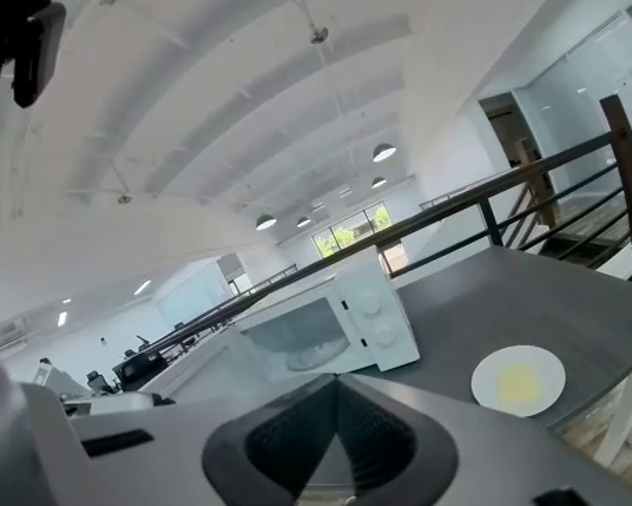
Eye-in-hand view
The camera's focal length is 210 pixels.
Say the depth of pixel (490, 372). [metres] About 0.27 m.
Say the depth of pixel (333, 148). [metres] The depth is 5.49 m.
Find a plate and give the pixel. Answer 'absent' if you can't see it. (519, 379)
